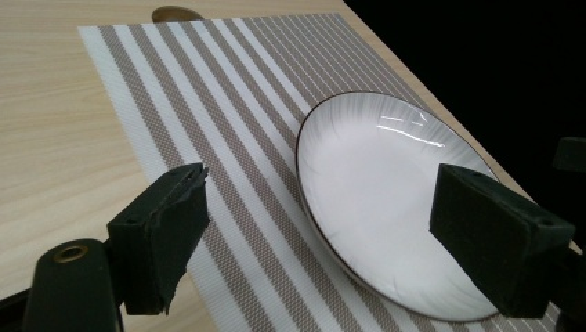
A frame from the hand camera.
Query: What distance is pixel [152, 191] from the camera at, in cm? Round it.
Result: 8 cm
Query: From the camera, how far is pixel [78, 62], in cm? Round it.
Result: 22 cm
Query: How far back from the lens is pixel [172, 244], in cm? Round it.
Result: 7 cm
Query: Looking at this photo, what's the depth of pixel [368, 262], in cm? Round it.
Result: 20 cm
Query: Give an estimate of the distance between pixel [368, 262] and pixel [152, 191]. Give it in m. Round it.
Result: 0.16 m
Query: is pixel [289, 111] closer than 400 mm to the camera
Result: yes
